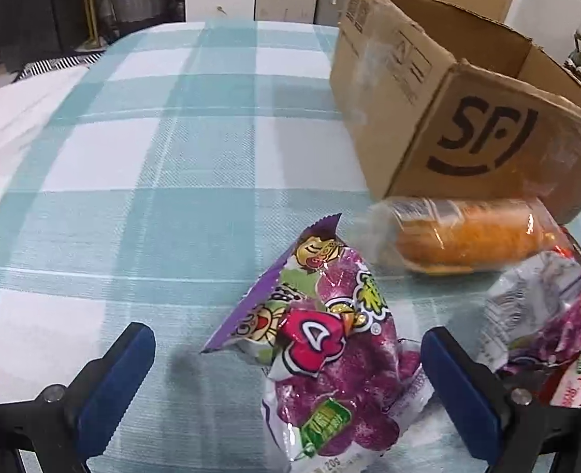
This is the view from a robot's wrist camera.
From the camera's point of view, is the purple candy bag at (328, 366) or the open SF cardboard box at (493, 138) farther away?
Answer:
The open SF cardboard box
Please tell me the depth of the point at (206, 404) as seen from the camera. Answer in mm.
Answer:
139 millimetres
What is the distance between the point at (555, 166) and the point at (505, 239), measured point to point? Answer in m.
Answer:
0.086 metres
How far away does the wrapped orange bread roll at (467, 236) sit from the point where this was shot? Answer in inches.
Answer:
6.4 inches
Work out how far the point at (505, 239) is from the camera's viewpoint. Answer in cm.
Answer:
16.5 centimetres
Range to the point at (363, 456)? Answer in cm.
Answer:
10.0 centimetres
